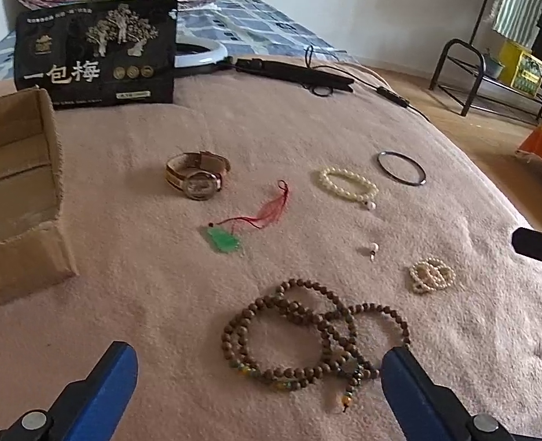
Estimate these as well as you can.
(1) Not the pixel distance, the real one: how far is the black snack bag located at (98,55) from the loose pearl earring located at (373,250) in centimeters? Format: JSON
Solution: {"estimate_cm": 42.1}
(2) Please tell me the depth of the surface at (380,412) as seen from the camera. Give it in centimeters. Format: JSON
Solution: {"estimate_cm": 20.9}
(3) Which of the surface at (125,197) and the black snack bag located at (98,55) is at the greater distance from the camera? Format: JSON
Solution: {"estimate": "black snack bag located at (98,55)"}
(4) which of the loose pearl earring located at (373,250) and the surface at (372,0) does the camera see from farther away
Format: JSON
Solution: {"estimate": "surface at (372,0)"}
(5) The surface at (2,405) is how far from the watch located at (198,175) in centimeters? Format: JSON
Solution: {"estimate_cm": 25.0}
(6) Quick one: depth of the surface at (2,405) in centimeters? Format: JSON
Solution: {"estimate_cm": 15.8}
